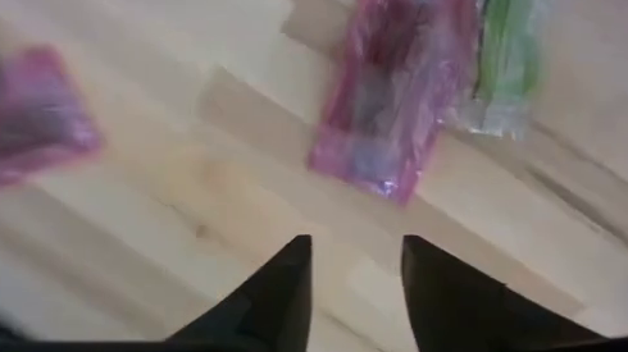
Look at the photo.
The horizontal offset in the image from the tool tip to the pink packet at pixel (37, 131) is 17.7 centimetres left.
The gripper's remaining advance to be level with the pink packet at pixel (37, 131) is 13.7 centimetres.
